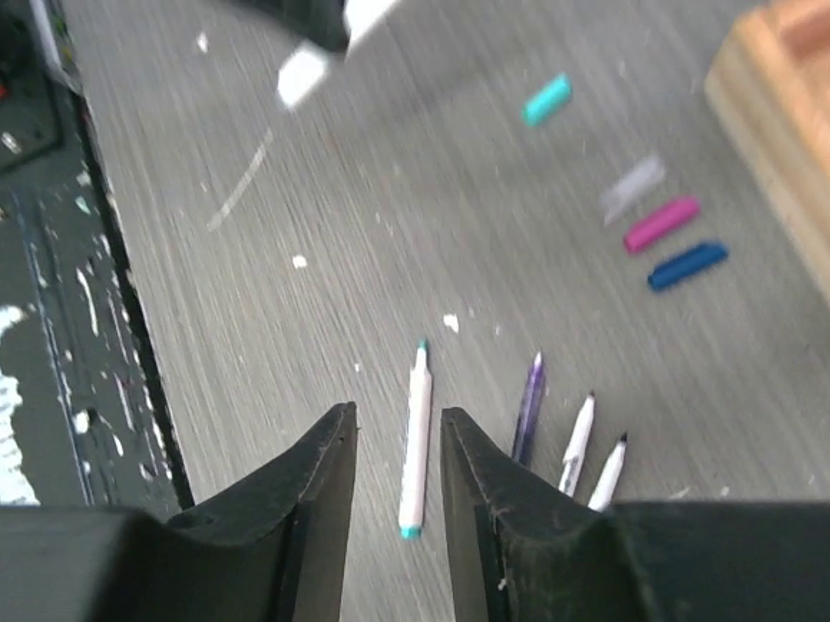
Should the hand be moved left or right to match up with the purple pen?
Right, I think.
Based on this wrist cam shot, is the pink cap at pixel <673, 215> left of where the TCP is now? Reply YES or NO.
NO
How far is the purple pen in front of your fingers, counting only the gripper's forward direction? Roughly is fine.
10cm forward.
